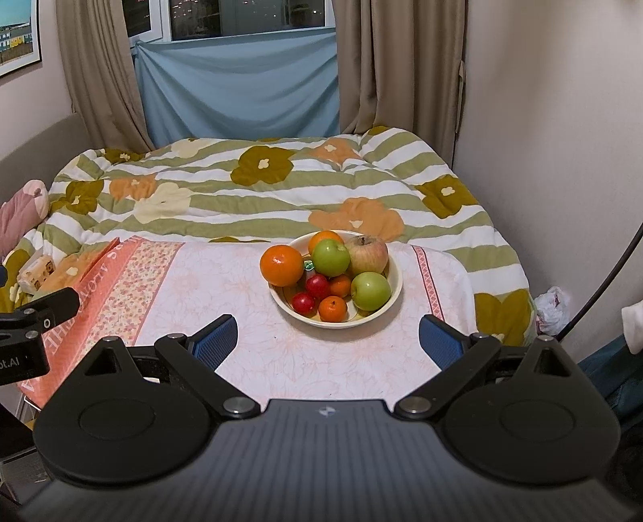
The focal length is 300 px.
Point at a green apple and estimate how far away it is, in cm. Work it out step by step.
Position in the image: (369, 287)
Endpoints: (352, 299), (388, 282)
Apparent span = √((388 - 352)² + (299 - 282)²) = 40 px
True span ≈ 5.4 cm
Distance from the camera = focal length · true span / apparent span = 300 · 5.4 / 40 = 40.5 cm
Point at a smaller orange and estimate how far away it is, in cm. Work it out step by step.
Position in the image: (333, 308)
Endpoints: (318, 309), (347, 309)
Apparent span = 347 - 318 = 29 px
True span ≈ 3.8 cm
Distance from the camera = focal length · true span / apparent span = 300 · 3.8 / 29 = 39.3 cm
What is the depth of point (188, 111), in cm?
146.4
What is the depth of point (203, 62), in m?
1.297
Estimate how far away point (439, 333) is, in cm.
11.3
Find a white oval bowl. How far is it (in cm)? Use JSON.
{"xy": [392, 270], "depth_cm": 45.9}
